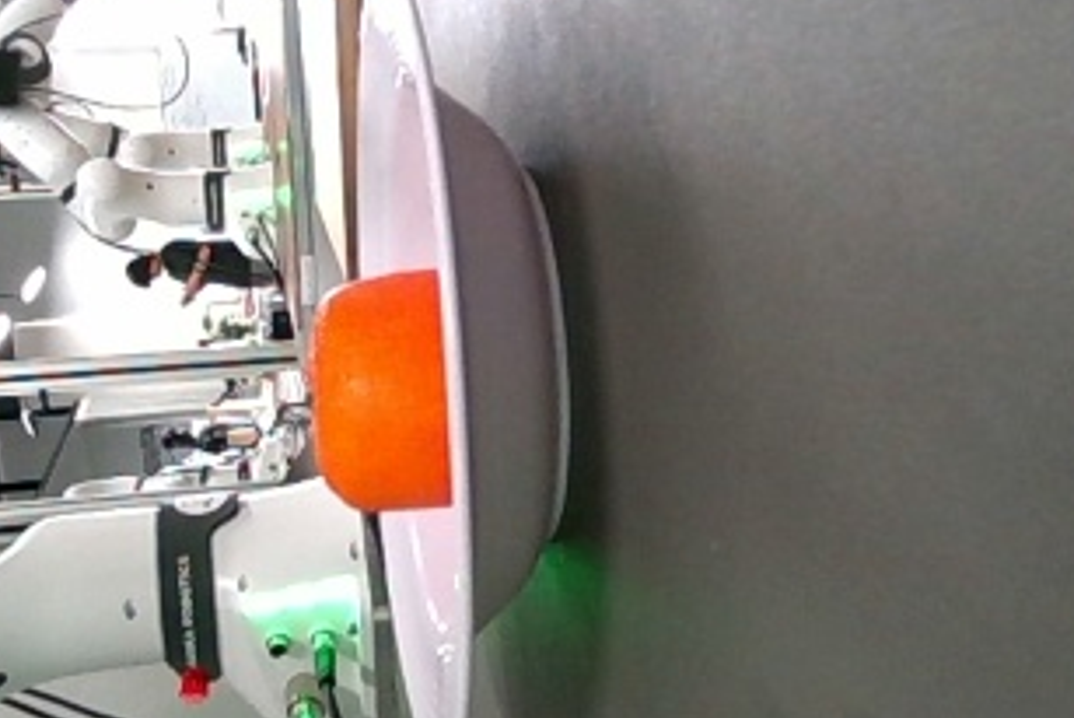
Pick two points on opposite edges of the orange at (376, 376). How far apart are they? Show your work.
Real span ≈ 6.3 cm
Endpoints: (370, 276), (386, 511)
Span in pixels = √((386 − 370)² + (511 − 276)²) = 236 px
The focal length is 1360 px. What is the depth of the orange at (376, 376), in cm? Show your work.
Distance = focal length × real span / span in pixels = 1360 × 6.3 / 236 = 36.3 cm
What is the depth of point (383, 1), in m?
0.356
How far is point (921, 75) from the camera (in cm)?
15.3
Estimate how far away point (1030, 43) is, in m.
0.132
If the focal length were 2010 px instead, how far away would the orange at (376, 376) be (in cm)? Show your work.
Distance = focal length × real span / span in pixels = 2010 × 6.3 / 236 = 53.7 cm
